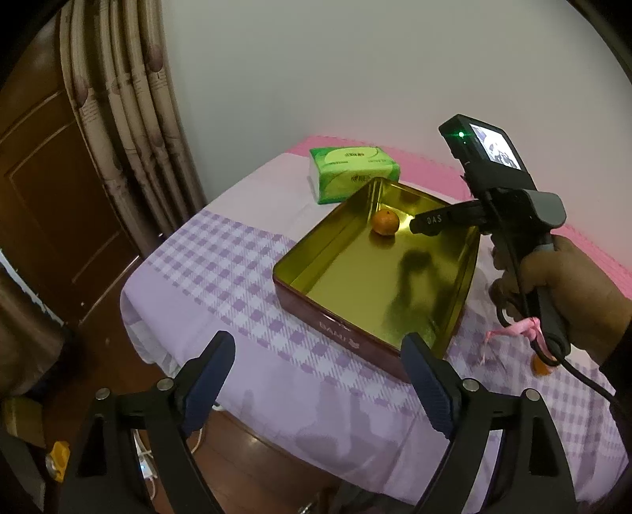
Out of the surface at 161,271 and the surface at 341,336, the one further from the camera is the surface at 161,271.
The surface at 336,300 is farther from the camera than the surface at 192,375 by 191 millimeters.
In terms of distance to the camera, between the surface at 354,303 and the surface at 491,213 the larger belongs to the surface at 354,303.
The distance from the camera to the surface at 348,266 comes out to 295 millimeters.
Straight-line distance, the surface at 354,303 to the surface at 336,300: 19 millimeters.
The segment joining the surface at 192,375 and the surface at 491,213 has a length of 200 millimeters.
The segment joining the surface at 348,266 and the surface at 341,336 has a length of 105 millimeters.
